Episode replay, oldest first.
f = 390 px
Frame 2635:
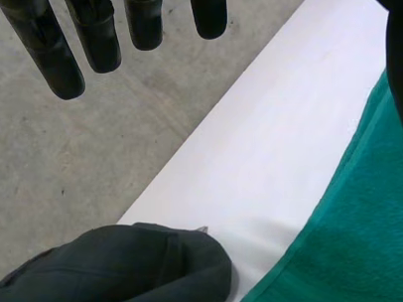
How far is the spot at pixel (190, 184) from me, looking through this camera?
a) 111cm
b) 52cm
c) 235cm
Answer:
b)
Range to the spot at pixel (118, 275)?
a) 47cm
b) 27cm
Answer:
b)
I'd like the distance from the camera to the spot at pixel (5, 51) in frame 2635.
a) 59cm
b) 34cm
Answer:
a)
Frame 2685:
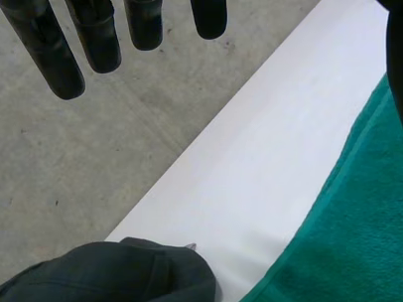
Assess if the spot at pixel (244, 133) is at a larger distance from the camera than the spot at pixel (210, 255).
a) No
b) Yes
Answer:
b)
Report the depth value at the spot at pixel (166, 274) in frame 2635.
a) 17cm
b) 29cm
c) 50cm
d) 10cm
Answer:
b)
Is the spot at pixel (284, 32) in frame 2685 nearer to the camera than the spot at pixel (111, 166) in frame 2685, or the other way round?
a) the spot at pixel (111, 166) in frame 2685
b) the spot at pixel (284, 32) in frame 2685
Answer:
a)
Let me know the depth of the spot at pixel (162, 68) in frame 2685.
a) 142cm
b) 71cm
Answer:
b)
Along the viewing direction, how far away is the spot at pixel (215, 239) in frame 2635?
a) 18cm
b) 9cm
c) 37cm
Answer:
c)
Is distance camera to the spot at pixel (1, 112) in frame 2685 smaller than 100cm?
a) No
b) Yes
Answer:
b)
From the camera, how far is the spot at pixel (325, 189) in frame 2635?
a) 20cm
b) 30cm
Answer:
b)
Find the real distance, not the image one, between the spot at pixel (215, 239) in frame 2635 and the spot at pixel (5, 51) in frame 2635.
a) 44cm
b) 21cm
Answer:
a)
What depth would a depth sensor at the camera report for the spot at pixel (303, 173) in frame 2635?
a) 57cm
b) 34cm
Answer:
b)
